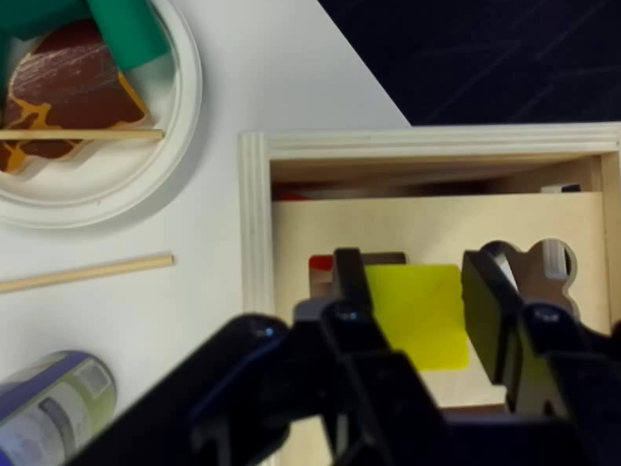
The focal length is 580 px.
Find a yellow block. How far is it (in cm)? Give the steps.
Position in the image: (419, 320)
Endpoints: (412, 265), (425, 372)
Span in pixels = sqrt((425 - 412)^2 + (372 - 265)^2) = 108 px
Physical span ≈ 3.2 cm
Distance from the camera = focal length * physical span / span in pixels = 580 * 3.2 / 108 = 17.2 cm
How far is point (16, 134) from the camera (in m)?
0.294
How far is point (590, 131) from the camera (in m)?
0.192
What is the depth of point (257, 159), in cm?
17.7
